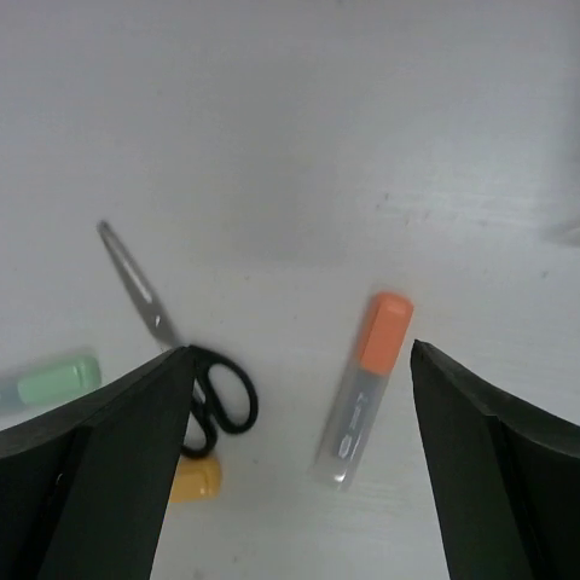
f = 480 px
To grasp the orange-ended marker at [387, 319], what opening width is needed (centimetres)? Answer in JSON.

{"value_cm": 2.4}

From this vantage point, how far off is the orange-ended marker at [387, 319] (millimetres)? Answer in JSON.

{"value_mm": 272}

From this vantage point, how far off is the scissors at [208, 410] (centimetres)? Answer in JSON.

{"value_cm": 28.9}

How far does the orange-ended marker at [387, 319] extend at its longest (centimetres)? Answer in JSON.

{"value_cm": 12.0}

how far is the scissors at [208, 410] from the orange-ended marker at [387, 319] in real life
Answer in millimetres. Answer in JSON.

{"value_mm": 121}

